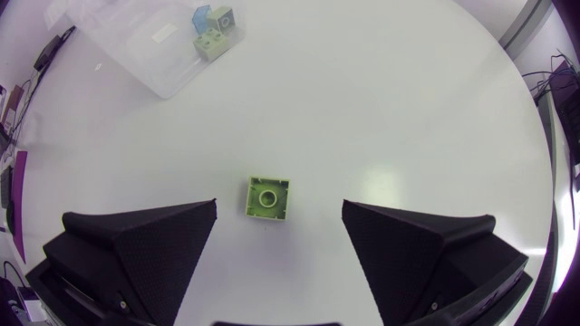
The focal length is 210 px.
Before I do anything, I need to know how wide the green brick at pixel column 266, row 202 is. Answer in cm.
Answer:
The width of the green brick at pixel column 266, row 202 is 3.0 centimetres.
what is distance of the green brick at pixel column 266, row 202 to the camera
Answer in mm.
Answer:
The z-distance from the camera to the green brick at pixel column 266, row 202 is 157 millimetres.
